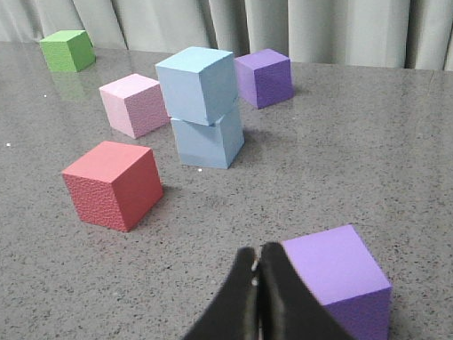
The block at <114, 186> has a width of 85 millimeters.
The range from the camera to the block at <114, 186> is 397 millimeters.
